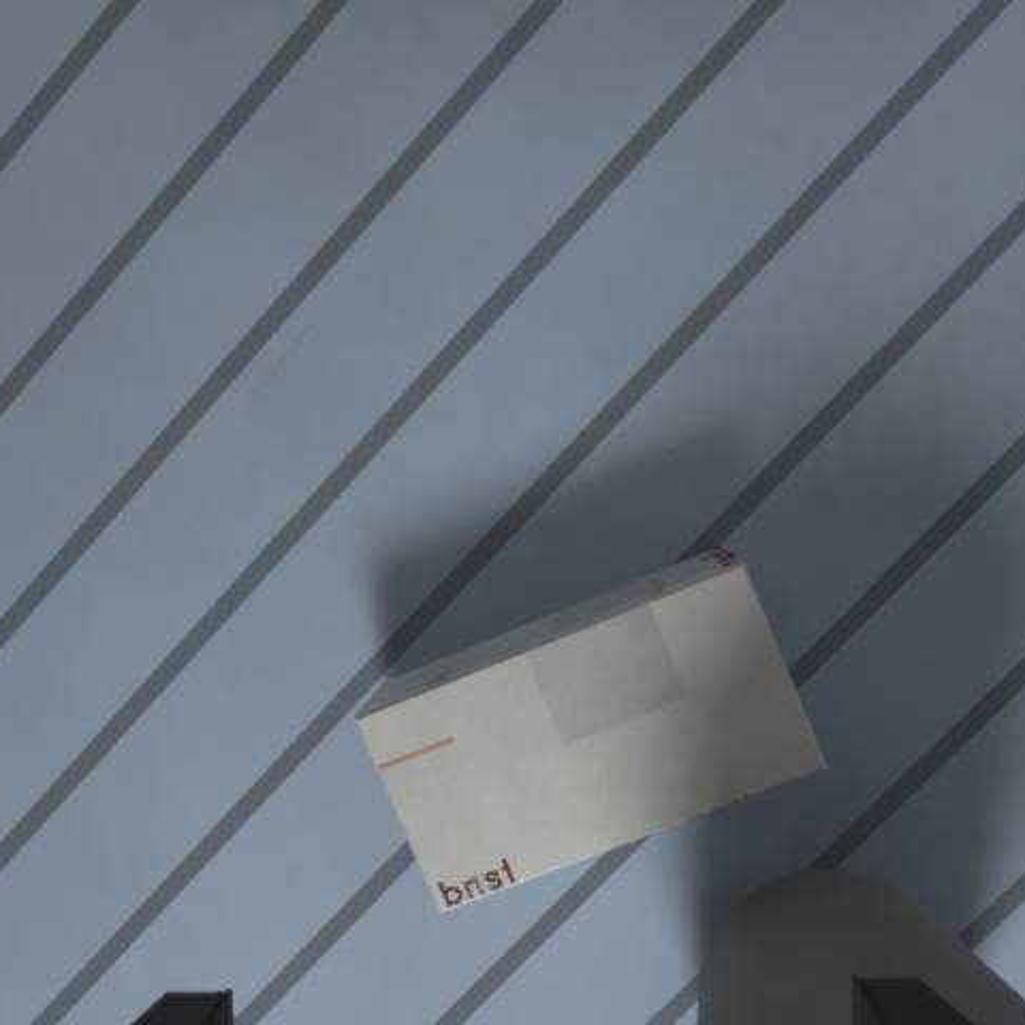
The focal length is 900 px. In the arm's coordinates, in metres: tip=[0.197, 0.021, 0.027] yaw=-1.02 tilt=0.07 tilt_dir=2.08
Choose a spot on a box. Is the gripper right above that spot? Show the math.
Box: at (588, 729)
Spot straight below the gripper: (567, 759)
Error right in the image ≈ 0.004 m
Error up in the image ≈ 0.007 m
Image right, in the arm's axes = (cos(yaw), sin(yaw)) = (cos(-1.02), sin(-1.02)) = (0.523, -0.852)
Image up, in the arm's axes = (-sin(yaw), cos(yaw)) = (0.852, 0.523)
Move = error right × image right + error up × image up = 0.004 × (0.523, -0.852) + 0.007 × (0.852, 0.523) = (0.008, 0.000) m
Goal = tip + move = (0.197, 0.021) + (0.008, 0.000) = (0.205, 0.021) m
Length of the move = √(0.008² + 0.000²) = 0.008 m
Lined up (within 0.02 m)? 0.008 < 0.02, so yes
